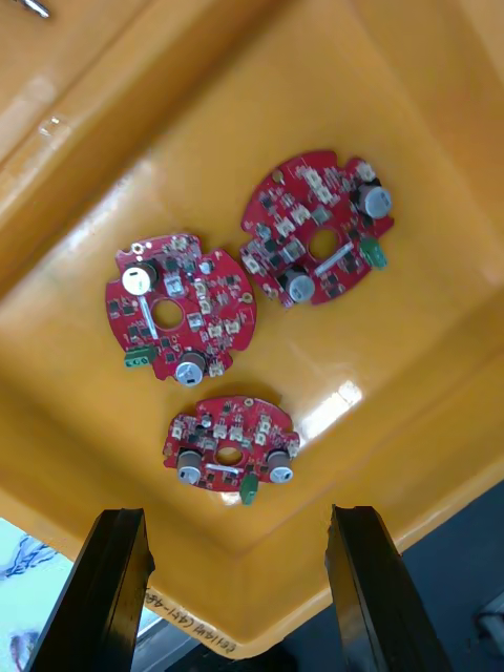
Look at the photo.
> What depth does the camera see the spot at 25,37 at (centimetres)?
20.3
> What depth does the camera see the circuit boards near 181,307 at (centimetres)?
24.8
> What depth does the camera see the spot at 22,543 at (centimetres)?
30.1
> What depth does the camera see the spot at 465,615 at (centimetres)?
166.1
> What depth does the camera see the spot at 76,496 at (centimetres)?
25.3
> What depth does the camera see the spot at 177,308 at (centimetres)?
25.2
